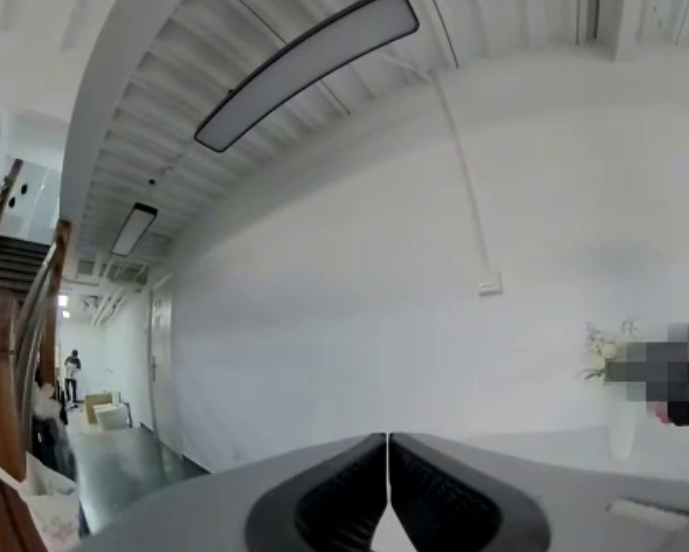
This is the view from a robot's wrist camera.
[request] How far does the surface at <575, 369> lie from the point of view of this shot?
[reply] 0.59 m
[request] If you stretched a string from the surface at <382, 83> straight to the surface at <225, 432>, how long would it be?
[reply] 2.59 m
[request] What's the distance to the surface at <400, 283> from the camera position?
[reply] 1.07 m
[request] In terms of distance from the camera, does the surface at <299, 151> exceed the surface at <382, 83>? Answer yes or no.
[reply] yes
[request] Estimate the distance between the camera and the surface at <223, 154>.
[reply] 1.81 m
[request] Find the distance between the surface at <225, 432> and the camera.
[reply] 1.63 m
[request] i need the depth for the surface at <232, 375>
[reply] 1.67 m
